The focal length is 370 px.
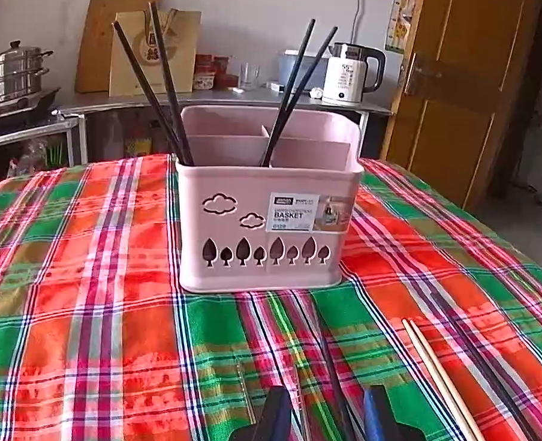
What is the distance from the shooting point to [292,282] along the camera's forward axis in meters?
0.320

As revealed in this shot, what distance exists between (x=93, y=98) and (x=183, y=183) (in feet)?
3.886

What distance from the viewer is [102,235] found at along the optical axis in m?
0.375

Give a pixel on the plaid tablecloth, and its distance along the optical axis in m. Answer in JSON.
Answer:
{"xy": [35, 362], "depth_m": 0.216}

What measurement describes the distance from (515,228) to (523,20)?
1.682 metres

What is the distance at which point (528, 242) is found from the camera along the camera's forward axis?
2.246 meters

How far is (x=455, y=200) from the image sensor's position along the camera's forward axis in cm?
177.7

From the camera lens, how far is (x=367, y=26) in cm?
160.4

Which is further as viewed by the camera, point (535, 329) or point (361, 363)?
point (535, 329)

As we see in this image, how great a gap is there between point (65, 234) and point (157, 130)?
117.7 centimetres

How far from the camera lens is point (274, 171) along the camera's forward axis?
27.0 cm

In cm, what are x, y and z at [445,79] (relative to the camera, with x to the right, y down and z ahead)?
(69.6, -63.7, 136.8)

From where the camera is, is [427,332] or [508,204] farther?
[508,204]

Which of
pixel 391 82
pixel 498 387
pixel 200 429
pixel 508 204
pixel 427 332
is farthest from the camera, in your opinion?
pixel 508 204

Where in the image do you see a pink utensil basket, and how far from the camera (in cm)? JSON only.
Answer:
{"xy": [269, 218], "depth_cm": 29.1}

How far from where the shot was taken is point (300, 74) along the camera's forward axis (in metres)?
1.433

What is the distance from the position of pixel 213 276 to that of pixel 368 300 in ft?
0.447

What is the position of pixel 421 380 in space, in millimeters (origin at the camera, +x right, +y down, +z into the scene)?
(108, 113, 232)

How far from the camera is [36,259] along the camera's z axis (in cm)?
32.8
